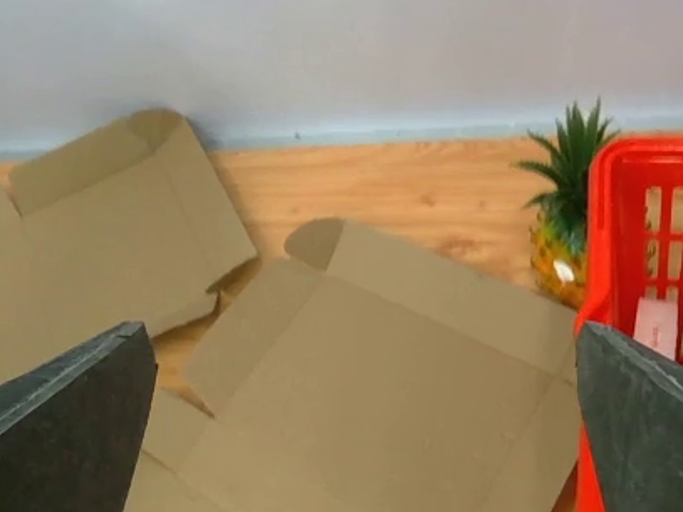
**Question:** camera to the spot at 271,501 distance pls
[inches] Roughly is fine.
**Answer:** Looks like 24 inches.

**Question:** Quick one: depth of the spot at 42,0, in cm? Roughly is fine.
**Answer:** Somewhere near 79 centimeters.

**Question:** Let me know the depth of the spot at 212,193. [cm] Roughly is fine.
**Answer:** Approximately 82 centimeters.

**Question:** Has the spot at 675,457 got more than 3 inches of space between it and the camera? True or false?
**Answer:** True.

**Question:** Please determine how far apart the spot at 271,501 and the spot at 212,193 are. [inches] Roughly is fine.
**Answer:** About 14 inches, straight-line.

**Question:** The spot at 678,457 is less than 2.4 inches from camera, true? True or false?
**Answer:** False.

